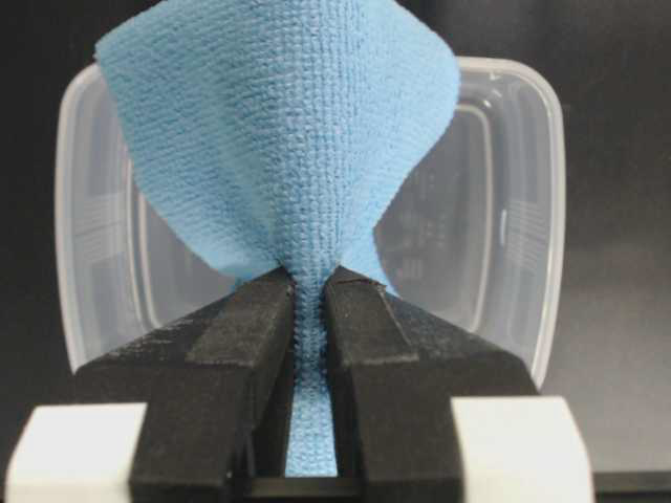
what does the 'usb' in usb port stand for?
universal serial bus

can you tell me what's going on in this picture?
a black gripper is pinching a light blue cloth above a clear plastic container on a dark surface.

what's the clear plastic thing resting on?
it's resting on a dark surface.

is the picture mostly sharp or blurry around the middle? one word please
sharp

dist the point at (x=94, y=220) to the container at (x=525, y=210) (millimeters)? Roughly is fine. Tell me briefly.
Estimated: 205 mm.

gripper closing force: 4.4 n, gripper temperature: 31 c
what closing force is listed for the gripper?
4.4 n

